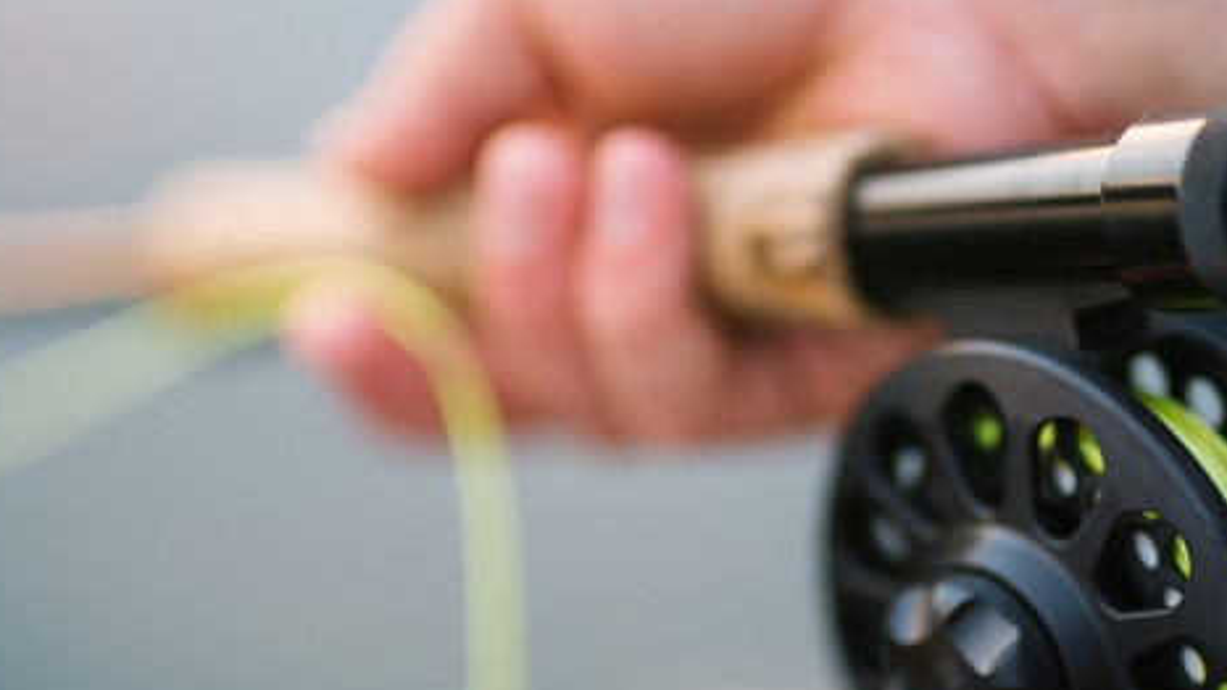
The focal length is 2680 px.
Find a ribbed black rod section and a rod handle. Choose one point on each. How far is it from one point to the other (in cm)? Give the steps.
Ribbed black rod section: at (1151, 217), depth ≈ 33.9 cm
Rod handle: at (435, 233), depth ≈ 58.3 cm
Difference across the image ≈ 12.2 cm
Depth difference = 58.3 - 33.9 = 24.4 cm
Straight-line distance = √(difference across the image² + depth difference²) = √(12.2² + 24.4²) = 27.3 cm
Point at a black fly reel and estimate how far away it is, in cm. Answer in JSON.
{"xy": [1130, 625], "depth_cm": 34.7}
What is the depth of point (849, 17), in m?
0.545
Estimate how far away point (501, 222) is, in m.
0.556
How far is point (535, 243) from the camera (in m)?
0.556
